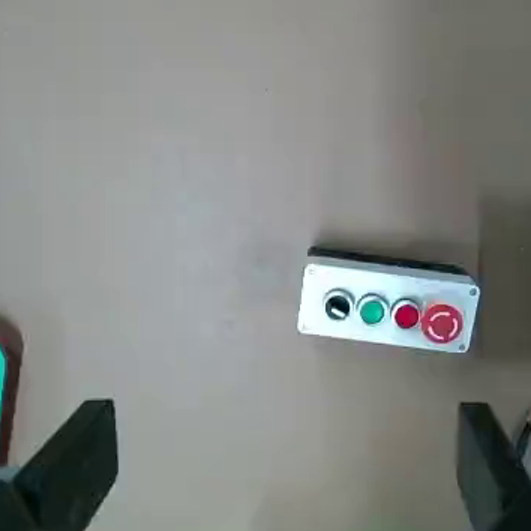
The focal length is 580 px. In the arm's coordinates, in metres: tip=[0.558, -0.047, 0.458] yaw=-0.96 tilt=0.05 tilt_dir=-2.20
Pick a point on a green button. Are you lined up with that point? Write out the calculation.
Green button: pixel (371, 311)
Spot straight below the gripper: (314, 194)
Gap right in the image ≈ 0.054 m
Gap up in the image ≈ -0.102 m
Image right, in the arm's axes = (cos(yaw), sin(yaw)) = (cos(-0.96), sin(-0.96)) = (0.574, -0.819)
Image up, in the arm's axes = (-sin(yaw), cos(yaw)) = (0.819, 0.574)
Move = gap right × image right + gap up × image up = 0.054 × (0.574, -0.819) + (-0.102) × (0.819, 0.574) = (-0.053, -0.103) m
New position = tip + move = (0.558, -0.047) + (-0.053, -0.103) = (0.505, -0.150) m
Length of the move = √((-0.053)² + (-0.103)²) = 0.116 m
Lined up (within 0.02 m)? 0.116 ≥ 0.02, so no
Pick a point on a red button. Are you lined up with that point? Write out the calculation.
Red button: pixel (441, 326)
Spot straight below the gripper: (314, 194)
Gap right in the image ≈ 0.119 m
Gap up in the image ≈ -0.114 m
Image right, in the arm's axes = (cos(yaw), sin(yaw)) = (cos(-0.96), sin(-0.96)) = (0.574, -0.819)
Image up, in the arm's axes = (-sin(yaw), cos(yaw)) = (0.819, 0.574)
Move = gap right × image right + gap up × image up = 0.119 × (0.574, -0.819) + (-0.114) × (0.819, 0.574) = (-0.025, -0.163) m
New position = tip + move = (0.558, -0.047) + (-0.025, -0.163) = (0.533, -0.210) m
Length of the move = √((-0.025)² + (-0.163)²) = 0.165 m
Lined up (within 0.02 m)? 0.165 ≥ 0.02, so no
